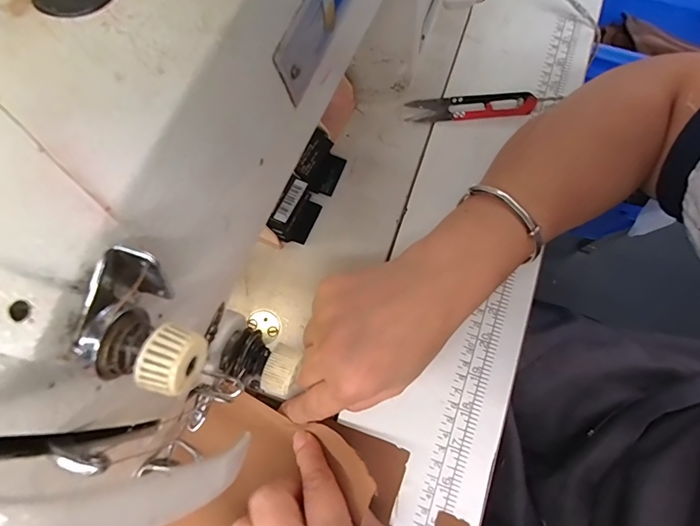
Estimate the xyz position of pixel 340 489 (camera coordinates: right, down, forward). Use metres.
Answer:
(-0.006, 0.134, 0.238)

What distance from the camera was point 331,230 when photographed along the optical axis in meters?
0.32

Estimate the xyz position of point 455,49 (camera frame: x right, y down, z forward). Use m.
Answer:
(0.097, -0.194, 0.362)

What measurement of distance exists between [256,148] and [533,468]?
43.1cm

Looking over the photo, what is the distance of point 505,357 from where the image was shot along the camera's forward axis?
0.29 meters

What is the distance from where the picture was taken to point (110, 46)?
97 millimetres

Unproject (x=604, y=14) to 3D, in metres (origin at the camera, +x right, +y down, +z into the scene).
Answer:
(0.476, -0.463, 0.732)

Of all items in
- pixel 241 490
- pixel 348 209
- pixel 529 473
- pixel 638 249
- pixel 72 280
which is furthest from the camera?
pixel 638 249

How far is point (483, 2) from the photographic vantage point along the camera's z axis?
1.201 feet

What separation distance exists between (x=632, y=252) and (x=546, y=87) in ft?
2.38

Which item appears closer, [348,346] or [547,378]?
[348,346]

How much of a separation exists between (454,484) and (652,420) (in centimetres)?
22.6

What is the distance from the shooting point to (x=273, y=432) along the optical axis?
10.88 inches

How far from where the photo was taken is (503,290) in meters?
0.30

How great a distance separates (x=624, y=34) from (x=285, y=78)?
0.70 m

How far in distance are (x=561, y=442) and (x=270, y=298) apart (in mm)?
338

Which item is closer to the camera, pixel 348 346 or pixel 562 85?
pixel 348 346

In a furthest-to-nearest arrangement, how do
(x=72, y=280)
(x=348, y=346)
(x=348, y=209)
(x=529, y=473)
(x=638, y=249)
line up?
(x=638, y=249)
(x=529, y=473)
(x=348, y=209)
(x=348, y=346)
(x=72, y=280)

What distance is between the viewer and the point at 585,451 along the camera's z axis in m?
0.37

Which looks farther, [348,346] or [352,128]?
[352,128]

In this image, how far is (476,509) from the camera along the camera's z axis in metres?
0.26

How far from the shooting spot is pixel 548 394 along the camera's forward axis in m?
0.42

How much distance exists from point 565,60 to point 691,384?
0.34m
